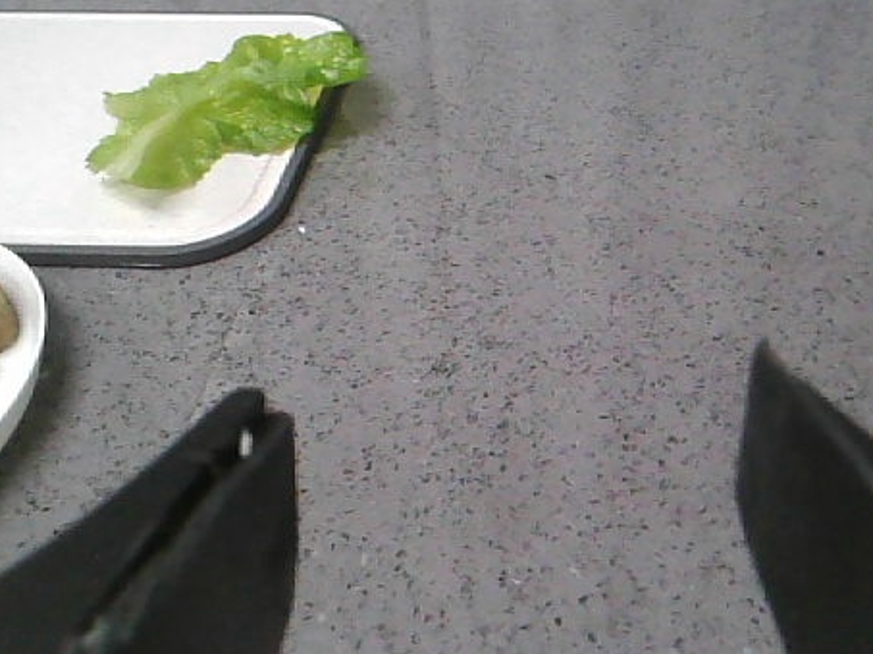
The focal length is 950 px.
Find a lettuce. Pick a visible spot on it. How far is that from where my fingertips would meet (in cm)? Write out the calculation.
Where the fingertips would meet: pixel (517, 450), depth ≈ 11.7 cm
Lettuce: pixel (249, 105), depth ≈ 47.9 cm
Forward = object depth − fingertip depth = 47.9 − 11.7 = 36.2 cm
Right of the fingertips ≈ -12.6 cm
Down from the fingertips ≈ -7.5 cm
Total distance = √(forward² + right² + down²) = √(36.2² + (-12.6)² + (-7.5)²) = 39.1 cm
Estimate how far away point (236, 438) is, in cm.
9.7
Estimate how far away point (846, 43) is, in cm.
56.5
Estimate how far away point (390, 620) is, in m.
0.268
